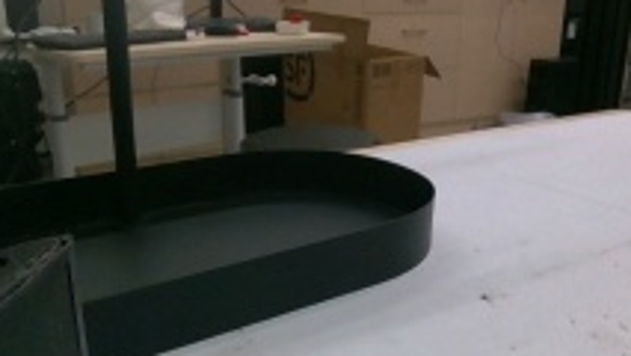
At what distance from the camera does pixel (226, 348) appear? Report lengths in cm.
25.2cm.
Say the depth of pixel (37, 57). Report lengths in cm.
148.2cm.
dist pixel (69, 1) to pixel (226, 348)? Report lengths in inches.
84.8in.
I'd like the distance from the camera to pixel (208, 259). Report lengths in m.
0.336m.
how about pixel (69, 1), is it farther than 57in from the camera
Yes.
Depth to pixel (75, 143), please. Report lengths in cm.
186.9cm.
